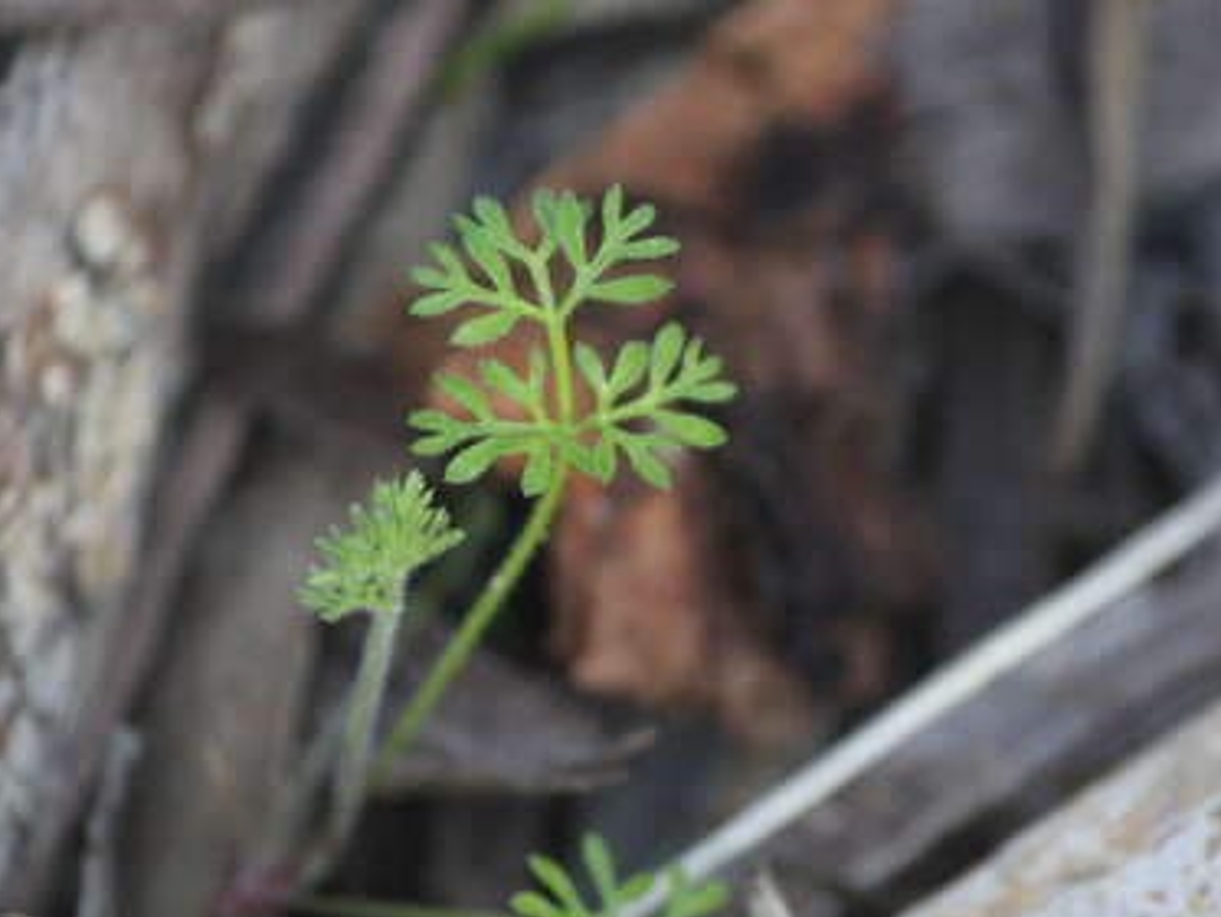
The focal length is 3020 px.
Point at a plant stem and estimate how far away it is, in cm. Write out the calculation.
Pixel: (473, 627)
Edge pixels: (374, 781), (567, 469)
Size in the image = √((567 − 374)² + (781 − 469)²) = 367 px
Physical size ≈ 2.4 cm
Distance from the camera = focal length × physical size ÷ size in the image = 3020 × 2.4 ÷ 367 = 19.7 cm
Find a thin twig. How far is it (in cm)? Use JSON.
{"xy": [106, 849], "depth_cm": 21.4}
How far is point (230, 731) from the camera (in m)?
0.23
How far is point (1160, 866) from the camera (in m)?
0.20
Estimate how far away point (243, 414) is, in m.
0.24
